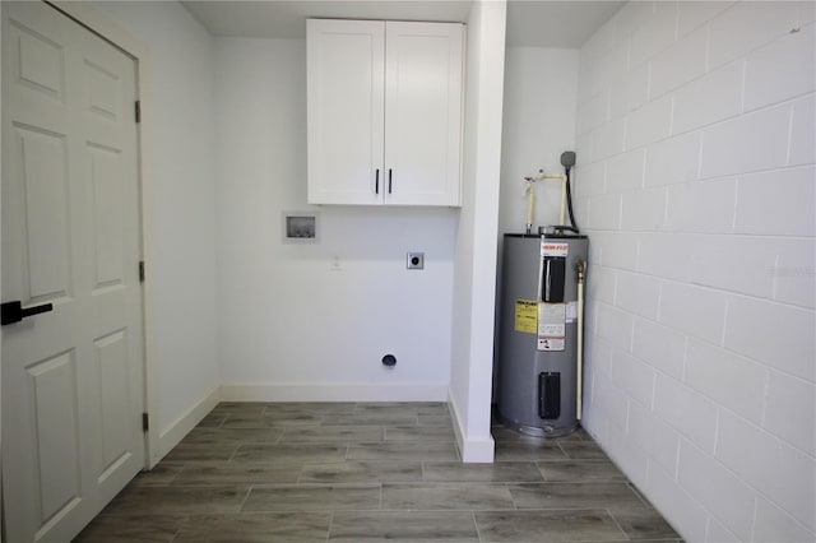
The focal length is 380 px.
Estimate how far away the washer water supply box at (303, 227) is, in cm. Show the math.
Edge pixels: (283, 227), (319, 227)
Physical size ~ 25.6 cm
Apparent size = 319 - 283 = 36 px
Distance from the camera = focal length * physical size / apparent size = 380 * 25.6 / 36 = 270.2 cm
